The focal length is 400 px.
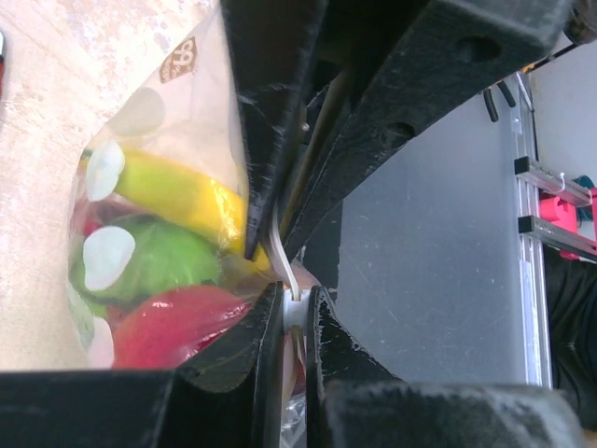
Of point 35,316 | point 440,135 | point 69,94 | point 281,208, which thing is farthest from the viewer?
point 440,135

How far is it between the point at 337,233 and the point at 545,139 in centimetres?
236.1

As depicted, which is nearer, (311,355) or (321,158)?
(311,355)

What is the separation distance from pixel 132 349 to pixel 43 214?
214mm

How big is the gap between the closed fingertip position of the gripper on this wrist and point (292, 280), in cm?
1.2

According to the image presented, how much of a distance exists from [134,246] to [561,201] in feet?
2.814

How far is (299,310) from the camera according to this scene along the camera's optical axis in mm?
113

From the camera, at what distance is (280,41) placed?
79 millimetres

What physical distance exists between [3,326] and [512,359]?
64.5 centimetres

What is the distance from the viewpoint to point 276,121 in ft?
0.324

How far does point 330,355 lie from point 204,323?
8.1 centimetres

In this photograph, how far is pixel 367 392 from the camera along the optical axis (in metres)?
0.032

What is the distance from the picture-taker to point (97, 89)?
13.80 inches

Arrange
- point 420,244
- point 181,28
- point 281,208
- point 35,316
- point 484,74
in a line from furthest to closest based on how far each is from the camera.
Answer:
point 420,244 > point 181,28 > point 35,316 > point 281,208 > point 484,74

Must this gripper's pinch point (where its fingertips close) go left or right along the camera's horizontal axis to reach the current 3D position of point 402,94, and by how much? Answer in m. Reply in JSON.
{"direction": "right", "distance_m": 0.021}

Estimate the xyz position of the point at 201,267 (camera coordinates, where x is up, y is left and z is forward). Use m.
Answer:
(-0.018, 0.040, 0.169)

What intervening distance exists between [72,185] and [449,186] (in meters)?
0.486

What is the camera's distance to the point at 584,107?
2131 mm

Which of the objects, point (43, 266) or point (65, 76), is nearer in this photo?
point (43, 266)

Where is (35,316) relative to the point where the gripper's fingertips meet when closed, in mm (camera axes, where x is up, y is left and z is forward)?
(-42, 190, 150)

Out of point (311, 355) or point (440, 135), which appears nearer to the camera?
point (311, 355)

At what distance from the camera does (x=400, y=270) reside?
1.656 ft

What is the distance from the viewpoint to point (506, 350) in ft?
1.981

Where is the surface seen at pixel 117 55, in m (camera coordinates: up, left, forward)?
(0.150, 0.161, 0.365)

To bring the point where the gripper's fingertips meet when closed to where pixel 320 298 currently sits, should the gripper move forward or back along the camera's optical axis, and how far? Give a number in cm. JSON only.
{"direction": "back", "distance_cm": 2.5}

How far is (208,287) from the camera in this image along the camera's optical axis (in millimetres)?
164

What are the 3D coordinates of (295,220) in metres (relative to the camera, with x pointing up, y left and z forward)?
(0.001, 0.001, 0.128)
